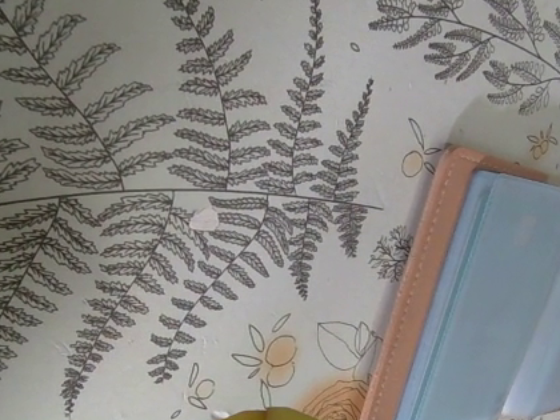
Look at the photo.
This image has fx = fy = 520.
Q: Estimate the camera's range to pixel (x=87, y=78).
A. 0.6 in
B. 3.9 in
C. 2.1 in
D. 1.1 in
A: B
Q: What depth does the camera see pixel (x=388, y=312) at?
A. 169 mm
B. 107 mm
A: A
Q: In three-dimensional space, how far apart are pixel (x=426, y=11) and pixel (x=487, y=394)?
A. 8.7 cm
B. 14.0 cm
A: B
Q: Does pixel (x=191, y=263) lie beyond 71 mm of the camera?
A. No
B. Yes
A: B
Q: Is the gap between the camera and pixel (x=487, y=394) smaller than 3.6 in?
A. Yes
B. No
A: B
